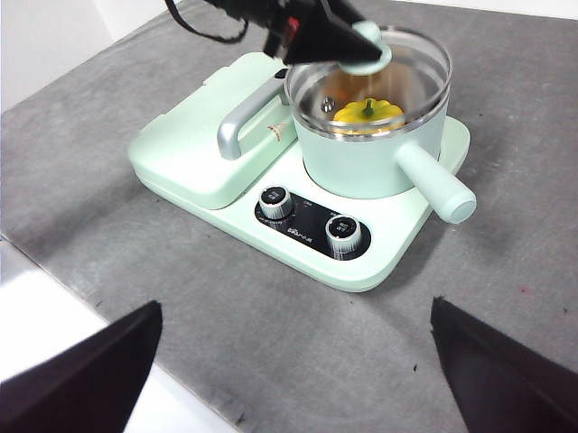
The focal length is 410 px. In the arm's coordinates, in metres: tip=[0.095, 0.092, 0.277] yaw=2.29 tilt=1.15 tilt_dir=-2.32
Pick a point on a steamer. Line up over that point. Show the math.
Steamer: pixel (370, 153)
Going straight down, the gripper lands: below the image
Error right in the image ≈ 0.040 m
Error up in the image ≈ 0.239 m
Image right, in the arm's axes = (cos(yaw), sin(yaw)) = (cos(2.29), sin(2.29)) = (-0.659, 0.752)
Image up, in the arm's axes = (-sin(yaw), cos(yaw)) = (-0.752, -0.659)
Move = error right * image right + error up * image up = 0.040 * (-0.659, 0.752) + 0.239 * (-0.752, -0.659) = (-0.206, -0.127) m
New position = tip + move = (0.095, 0.092) + (-0.206, -0.127) = (-0.111, -0.035) m
Length of the move = sqrt((-0.206)^2 + (-0.127)^2) = 0.242 m
Lined up before the move (within 0.02 m)? 0.242 >= 0.02, so no
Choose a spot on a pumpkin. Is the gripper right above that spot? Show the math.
Pumpkin: pixel (367, 114)
Going straight down, the gripper lands: below the image
Error right in the image ≈ 0.045 m
Error up in the image ≈ 0.309 m
Image right, in the arm's axes = (cos(yaw), sin(yaw)) = (cos(2.29), sin(2.29)) = (-0.659, 0.752)
Image up, in the arm's axes = (-sin(yaw), cos(yaw)) = (-0.752, -0.659)
Move = error right * image right + error up * image up = 0.045 * (-0.659, 0.752) + 0.309 * (-0.752, -0.659) = (-0.262, -0.170) m
New position = tip + move = (0.095, 0.092) + (-0.262, -0.170) = (-0.167, -0.078) m
Length of the move = sqrt((-0.262)^2 + (-0.170)^2) = 0.312 m
Lined up (within 0.02 m)? 0.312 >= 0.02, so no
